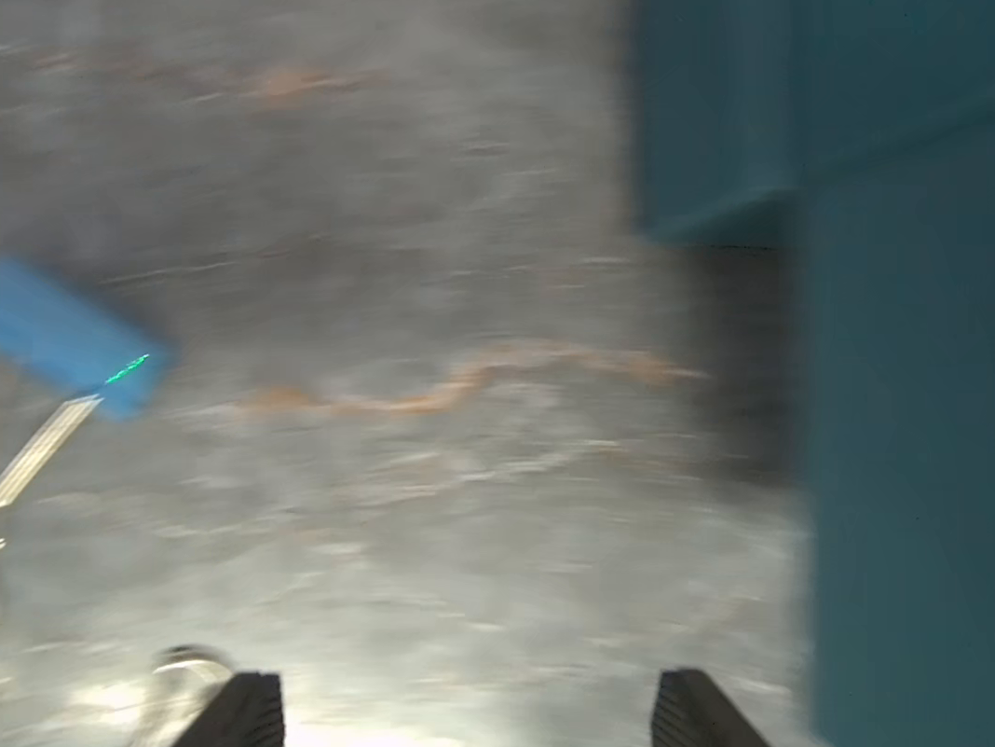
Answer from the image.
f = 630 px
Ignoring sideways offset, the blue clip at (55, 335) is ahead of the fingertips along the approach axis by 10 cm.
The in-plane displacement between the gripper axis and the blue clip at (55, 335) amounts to 12 cm to the left and 1 cm up.
